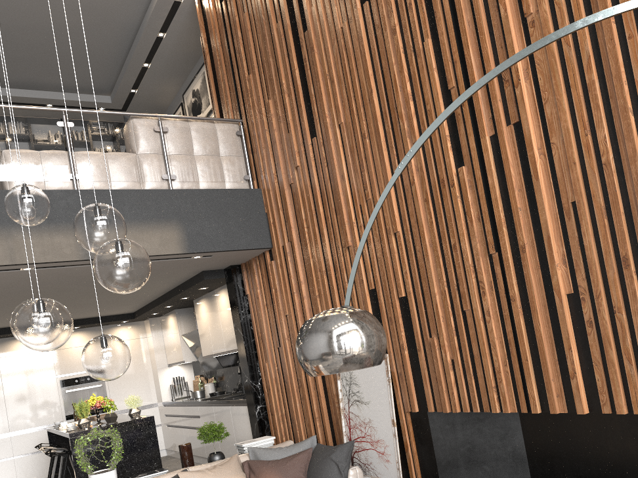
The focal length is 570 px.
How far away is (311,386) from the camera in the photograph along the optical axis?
5.24 meters

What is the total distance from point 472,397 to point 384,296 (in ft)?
3.46

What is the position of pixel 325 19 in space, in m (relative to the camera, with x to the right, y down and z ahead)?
(0.05, -1.69, 4.80)

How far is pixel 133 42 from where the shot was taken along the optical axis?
25.7 feet

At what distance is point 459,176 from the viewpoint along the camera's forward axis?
362 cm

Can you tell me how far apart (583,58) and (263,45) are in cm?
340

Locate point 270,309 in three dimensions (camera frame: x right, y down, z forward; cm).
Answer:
(-50, 72, 589)

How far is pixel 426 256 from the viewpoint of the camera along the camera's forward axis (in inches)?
152

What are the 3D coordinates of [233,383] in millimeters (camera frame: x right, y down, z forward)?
(-1237, 2079, 8075)

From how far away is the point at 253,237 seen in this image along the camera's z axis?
568 centimetres

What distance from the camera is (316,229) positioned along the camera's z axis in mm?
5038

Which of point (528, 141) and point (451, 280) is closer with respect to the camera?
point (528, 141)

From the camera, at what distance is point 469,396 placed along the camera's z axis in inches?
142

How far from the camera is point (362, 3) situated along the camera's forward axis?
442 centimetres

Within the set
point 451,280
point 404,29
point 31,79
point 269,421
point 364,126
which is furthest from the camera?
point 31,79

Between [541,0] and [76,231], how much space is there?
2562 mm

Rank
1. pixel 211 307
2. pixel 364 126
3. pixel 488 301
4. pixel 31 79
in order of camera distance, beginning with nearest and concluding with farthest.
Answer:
pixel 488 301 → pixel 364 126 → pixel 211 307 → pixel 31 79

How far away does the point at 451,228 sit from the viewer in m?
3.69

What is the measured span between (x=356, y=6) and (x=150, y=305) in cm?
533

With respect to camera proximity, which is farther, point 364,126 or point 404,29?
point 364,126

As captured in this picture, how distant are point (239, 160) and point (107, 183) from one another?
1.32 meters

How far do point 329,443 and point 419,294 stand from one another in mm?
1878

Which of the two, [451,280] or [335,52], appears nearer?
[451,280]
